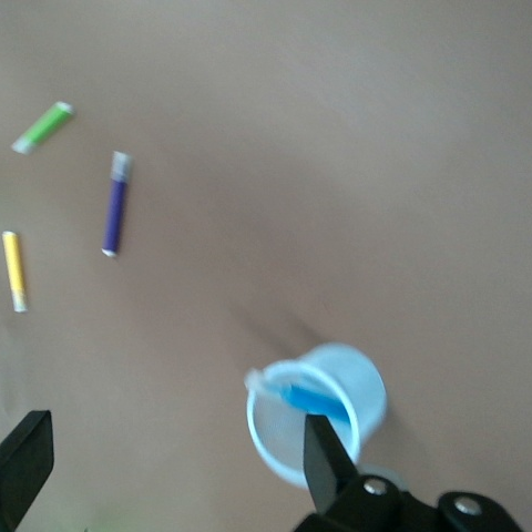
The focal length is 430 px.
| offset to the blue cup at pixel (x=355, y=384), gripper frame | right: 12.7 centimeters, down: 5.3 centimeters, forward: 17.0 centimeters |
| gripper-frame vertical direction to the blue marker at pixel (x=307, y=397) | down |
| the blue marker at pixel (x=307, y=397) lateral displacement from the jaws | right: 9.0 centimeters |
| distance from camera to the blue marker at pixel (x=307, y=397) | 34.2 centimeters |
